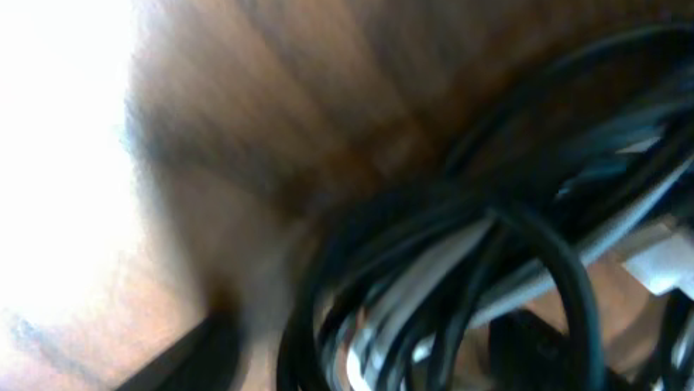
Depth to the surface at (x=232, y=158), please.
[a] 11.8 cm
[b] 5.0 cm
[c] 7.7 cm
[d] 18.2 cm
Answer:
c
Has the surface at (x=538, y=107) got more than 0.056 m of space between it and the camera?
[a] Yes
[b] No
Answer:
a
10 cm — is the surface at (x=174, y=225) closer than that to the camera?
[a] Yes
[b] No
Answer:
a
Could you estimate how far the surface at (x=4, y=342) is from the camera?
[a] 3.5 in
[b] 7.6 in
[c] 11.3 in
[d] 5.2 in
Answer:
a
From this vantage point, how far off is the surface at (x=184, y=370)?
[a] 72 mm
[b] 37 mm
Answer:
a
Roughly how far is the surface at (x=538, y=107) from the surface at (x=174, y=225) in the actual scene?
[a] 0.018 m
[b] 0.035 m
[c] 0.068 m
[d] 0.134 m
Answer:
c
